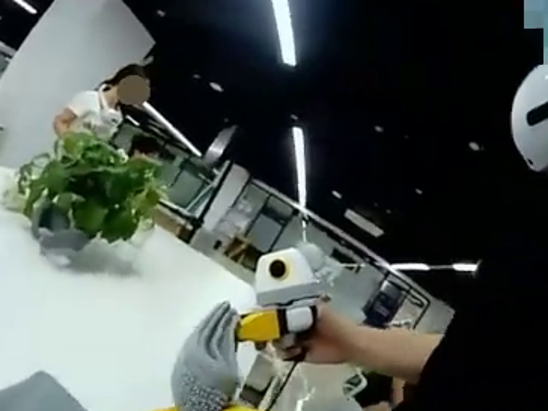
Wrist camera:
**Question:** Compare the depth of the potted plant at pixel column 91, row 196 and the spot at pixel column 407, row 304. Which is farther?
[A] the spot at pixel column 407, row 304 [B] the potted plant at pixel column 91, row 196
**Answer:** [A] the spot at pixel column 407, row 304

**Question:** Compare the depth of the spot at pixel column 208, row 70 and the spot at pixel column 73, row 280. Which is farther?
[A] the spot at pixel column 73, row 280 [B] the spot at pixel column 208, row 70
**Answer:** [B] the spot at pixel column 208, row 70

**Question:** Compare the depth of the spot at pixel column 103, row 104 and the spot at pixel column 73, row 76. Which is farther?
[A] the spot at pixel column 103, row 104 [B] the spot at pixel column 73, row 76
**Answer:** [B] the spot at pixel column 73, row 76

